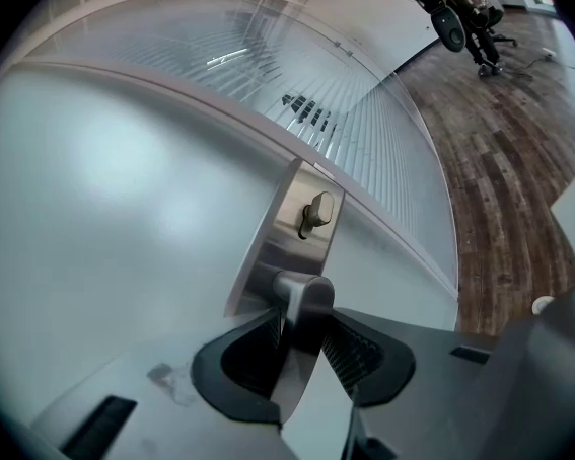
Relative to the camera, the steel plate at (287, 242) sits at a depth of 0.121m.
Comparing the spot at (365, 158) and the handle lever at (302, 298), the smaller distance from the camera belongs to the handle lever at (302, 298).
The spot at (394, 293) is at a depth of 0.267m.
The distance of the steel plate at (287, 242) from the handle lever at (302, 298) is about 0.051m.
In camera coordinates, the spot at (313, 266) has a depth of 0.124m.
From the spot at (289, 236) to the spot at (263, 301) it is 0.056m.
